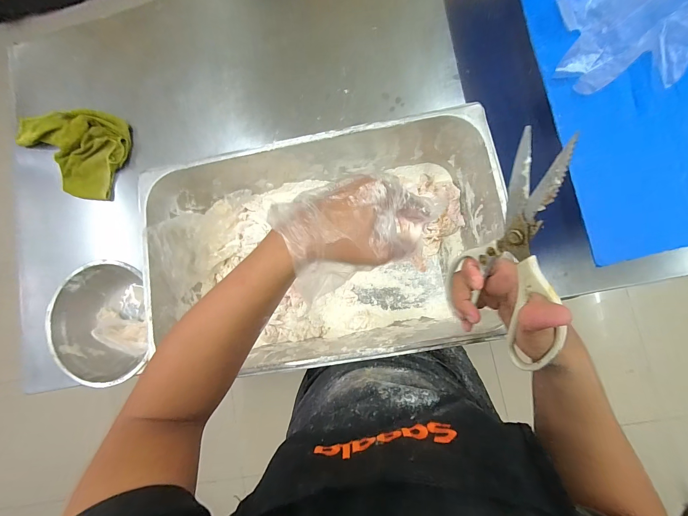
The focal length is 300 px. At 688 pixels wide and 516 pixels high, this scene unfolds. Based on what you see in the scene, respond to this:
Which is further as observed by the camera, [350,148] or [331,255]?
[350,148]

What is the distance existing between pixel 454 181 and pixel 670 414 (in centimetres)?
153.8

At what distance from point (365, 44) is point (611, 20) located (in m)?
0.385

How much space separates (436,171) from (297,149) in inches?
9.85

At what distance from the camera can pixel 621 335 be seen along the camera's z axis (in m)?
1.234

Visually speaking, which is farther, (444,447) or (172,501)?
(444,447)

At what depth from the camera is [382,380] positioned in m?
0.352

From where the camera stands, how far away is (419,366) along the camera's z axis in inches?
16.03

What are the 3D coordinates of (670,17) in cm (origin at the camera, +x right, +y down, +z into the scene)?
(38.6, -28.5, 35.2)

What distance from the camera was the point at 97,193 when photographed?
1.975 ft

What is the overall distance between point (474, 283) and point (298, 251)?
167mm

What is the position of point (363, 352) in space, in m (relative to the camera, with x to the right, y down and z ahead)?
(0.025, 0.123, 0.387)

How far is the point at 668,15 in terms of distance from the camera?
0.354m

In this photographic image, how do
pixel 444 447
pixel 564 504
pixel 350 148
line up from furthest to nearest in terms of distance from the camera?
pixel 350 148, pixel 444 447, pixel 564 504

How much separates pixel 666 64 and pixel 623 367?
1.357 metres

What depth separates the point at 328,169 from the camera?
1.722 feet

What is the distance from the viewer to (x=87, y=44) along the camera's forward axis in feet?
2.100

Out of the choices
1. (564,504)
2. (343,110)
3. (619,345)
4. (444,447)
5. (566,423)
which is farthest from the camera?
(619,345)

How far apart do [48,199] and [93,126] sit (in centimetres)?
20.5

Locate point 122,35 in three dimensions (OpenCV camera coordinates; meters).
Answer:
(-0.488, -0.490, 0.656)

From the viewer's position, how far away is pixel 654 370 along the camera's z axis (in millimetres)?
1265

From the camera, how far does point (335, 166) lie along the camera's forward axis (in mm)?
521
